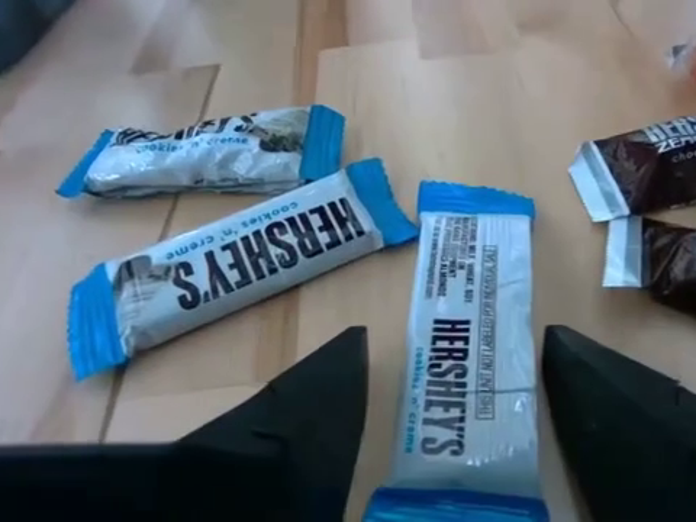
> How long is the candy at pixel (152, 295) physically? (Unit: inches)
It's about 3.6 inches long.
